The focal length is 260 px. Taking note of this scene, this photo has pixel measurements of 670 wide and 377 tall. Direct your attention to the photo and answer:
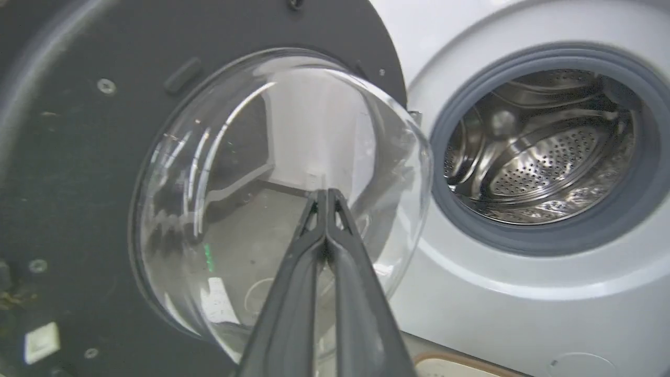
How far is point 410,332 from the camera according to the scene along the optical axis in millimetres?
622

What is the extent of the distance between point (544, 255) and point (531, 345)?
8.41 inches

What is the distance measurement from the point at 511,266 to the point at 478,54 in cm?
37.7

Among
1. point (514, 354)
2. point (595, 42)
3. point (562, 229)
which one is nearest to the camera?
point (595, 42)

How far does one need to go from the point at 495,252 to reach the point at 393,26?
1.418ft

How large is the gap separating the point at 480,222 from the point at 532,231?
8.8 centimetres

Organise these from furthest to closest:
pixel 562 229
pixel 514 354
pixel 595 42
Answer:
pixel 514 354 > pixel 562 229 > pixel 595 42

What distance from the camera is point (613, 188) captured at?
394 mm

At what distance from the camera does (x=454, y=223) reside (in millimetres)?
483

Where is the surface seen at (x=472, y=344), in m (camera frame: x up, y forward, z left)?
(-0.364, 0.557, -0.316)

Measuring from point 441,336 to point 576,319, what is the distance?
0.264m

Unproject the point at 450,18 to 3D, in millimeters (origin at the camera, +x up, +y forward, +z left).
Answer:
(228, 345, -164)

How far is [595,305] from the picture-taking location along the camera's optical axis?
40.9cm

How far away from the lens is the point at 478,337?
1.775ft

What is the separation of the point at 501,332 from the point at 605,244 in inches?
10.26

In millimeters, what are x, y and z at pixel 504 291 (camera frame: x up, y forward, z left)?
(-207, 470, -326)

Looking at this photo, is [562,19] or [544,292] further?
[544,292]

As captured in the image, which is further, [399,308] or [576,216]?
[399,308]

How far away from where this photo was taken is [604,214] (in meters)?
0.387

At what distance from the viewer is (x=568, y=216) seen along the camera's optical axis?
0.432 m

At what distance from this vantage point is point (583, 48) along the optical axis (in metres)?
0.310

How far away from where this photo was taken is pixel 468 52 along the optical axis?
36.6 centimetres

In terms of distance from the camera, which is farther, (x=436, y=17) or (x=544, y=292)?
(x=544, y=292)
